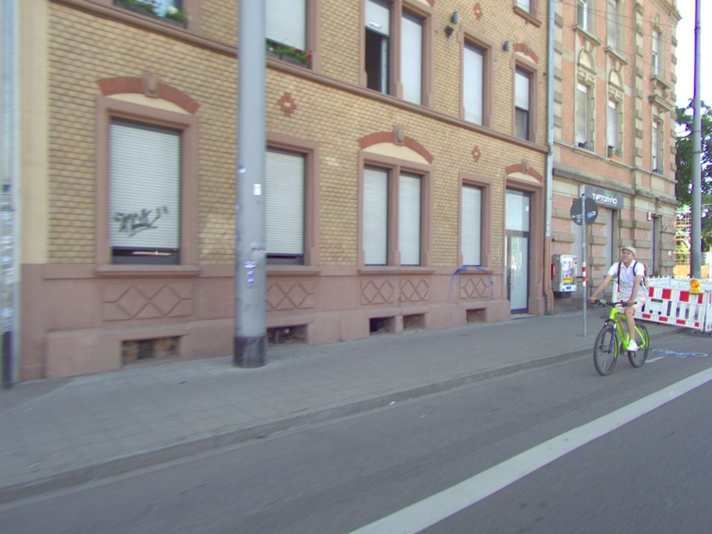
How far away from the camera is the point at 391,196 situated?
997cm

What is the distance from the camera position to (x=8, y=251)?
5686 millimetres

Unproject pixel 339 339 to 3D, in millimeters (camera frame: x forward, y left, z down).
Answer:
(8886, 295, 1269)

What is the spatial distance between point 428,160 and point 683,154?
21330 mm

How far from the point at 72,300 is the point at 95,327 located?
438mm

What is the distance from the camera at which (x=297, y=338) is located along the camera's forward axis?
8729 millimetres

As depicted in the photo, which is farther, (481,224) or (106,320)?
(481,224)

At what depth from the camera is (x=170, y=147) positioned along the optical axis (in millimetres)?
7185

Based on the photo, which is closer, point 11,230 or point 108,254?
point 11,230

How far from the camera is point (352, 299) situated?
9.19m

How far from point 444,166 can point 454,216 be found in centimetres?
110

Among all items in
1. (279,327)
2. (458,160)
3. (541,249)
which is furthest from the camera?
(541,249)

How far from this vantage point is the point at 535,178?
44.2 ft

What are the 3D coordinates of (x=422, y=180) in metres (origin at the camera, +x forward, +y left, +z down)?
(10.61, -1.45, -1.82)

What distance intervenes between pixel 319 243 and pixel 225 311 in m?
2.04

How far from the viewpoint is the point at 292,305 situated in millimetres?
8308

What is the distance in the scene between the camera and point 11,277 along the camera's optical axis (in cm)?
581

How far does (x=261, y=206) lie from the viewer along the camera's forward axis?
815 centimetres

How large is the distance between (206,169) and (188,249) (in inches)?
47.1

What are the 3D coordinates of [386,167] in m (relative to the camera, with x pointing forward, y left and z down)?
(9.96, -0.62, -1.95)

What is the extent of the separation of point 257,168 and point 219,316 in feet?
7.79

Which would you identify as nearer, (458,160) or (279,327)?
(279,327)

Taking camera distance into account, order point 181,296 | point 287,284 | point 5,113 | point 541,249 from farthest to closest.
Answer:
point 541,249
point 287,284
point 181,296
point 5,113
